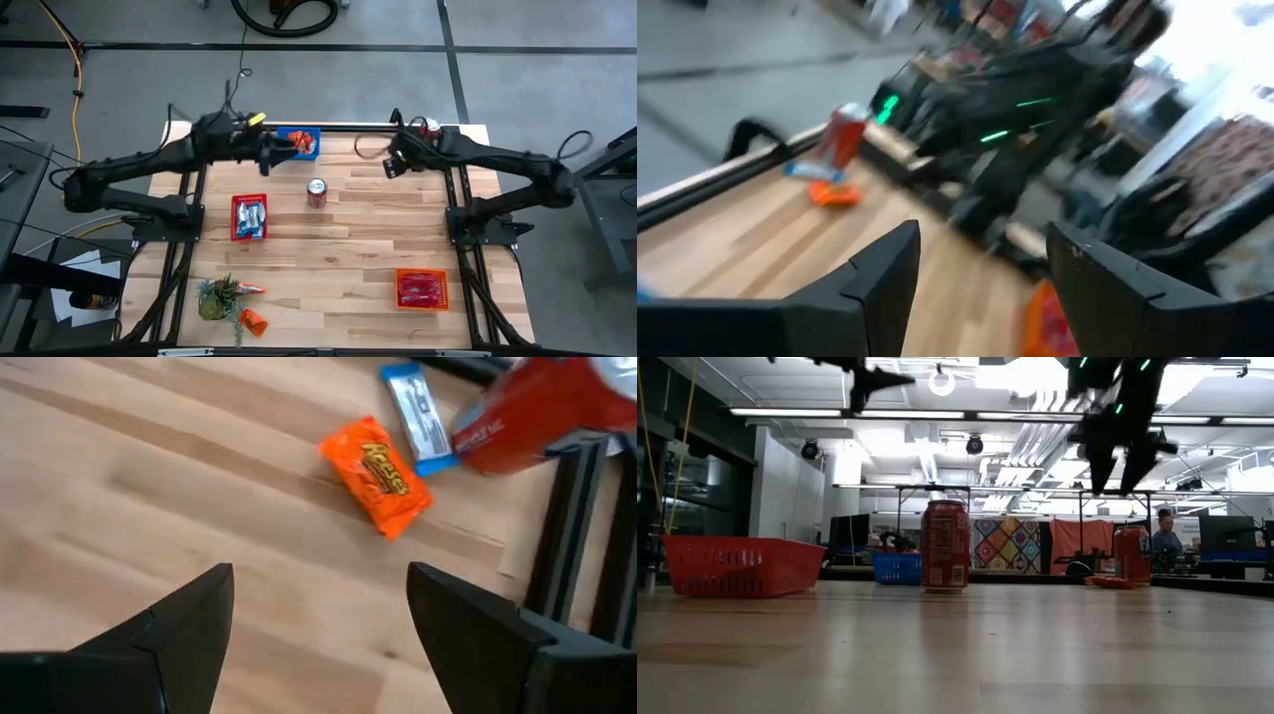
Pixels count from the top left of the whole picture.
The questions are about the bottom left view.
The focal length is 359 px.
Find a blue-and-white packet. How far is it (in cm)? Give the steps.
Position in the image: (414, 403)
Opposite edges: (399, 364), (438, 472)
Apparent span = √((438 − 399)² + (472 − 364)²) = 115 px
Physical span ≈ 9.3 cm
Distance from the camera = focal length × physical span / apparent span = 359 × 9.3 / 115 = 29.0 cm
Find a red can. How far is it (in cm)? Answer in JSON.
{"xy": [543, 396], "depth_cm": 19.3}
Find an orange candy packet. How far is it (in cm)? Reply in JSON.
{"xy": [379, 478], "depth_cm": 26.3}
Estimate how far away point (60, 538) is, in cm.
25.7
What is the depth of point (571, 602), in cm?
26.2
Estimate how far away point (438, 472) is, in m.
0.283
